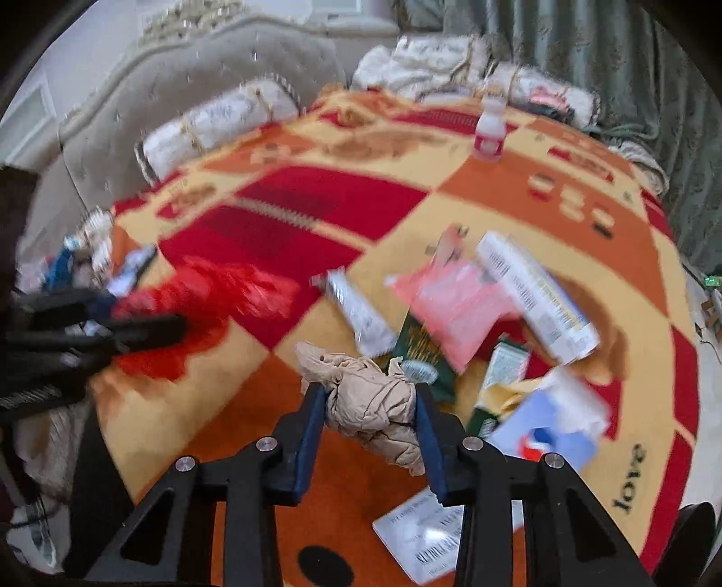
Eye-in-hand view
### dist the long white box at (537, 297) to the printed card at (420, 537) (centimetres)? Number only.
17.4

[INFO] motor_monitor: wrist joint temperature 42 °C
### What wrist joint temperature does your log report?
The log reports a wrist joint temperature of 42 °C.

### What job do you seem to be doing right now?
Clearing litter off a bed

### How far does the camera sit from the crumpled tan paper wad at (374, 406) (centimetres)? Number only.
9.4

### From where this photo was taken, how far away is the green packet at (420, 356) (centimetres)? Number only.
17.3

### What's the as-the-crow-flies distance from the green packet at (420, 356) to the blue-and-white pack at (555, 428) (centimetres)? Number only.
9.5

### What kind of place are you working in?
I'm in a bedroom, working over a bed with a colourful patterned cover.

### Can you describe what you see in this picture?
A black gripper holds a crumpled piece of brown paper above a bed scattered with packets, boxes and a small bottle, while another gripper at the left is near a red plastic bag.

